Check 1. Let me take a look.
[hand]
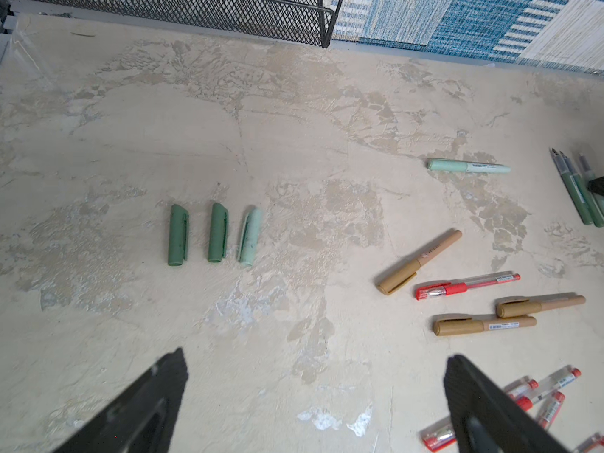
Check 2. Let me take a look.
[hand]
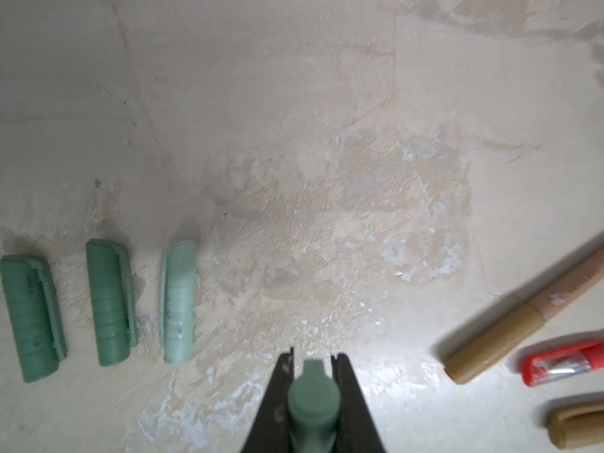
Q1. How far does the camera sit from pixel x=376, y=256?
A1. 15.8 centimetres

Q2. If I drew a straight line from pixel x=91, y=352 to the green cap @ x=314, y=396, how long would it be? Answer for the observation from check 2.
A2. 14.5 centimetres

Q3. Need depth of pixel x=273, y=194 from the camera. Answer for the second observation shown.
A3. 15.3 centimetres

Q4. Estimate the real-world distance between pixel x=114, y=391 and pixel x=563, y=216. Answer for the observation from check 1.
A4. 58.3 centimetres

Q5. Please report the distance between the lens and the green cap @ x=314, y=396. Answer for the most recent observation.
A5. 7.4 centimetres

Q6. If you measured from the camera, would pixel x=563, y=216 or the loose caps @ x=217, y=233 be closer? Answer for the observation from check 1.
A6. the loose caps @ x=217, y=233

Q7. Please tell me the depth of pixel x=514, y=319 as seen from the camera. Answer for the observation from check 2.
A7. 15.5 centimetres

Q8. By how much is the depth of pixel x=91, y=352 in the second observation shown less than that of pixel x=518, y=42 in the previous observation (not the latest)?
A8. 34.2 centimetres

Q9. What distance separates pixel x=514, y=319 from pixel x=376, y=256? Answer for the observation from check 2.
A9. 8.2 centimetres

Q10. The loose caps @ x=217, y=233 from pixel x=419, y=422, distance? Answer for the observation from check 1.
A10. 26.4 centimetres

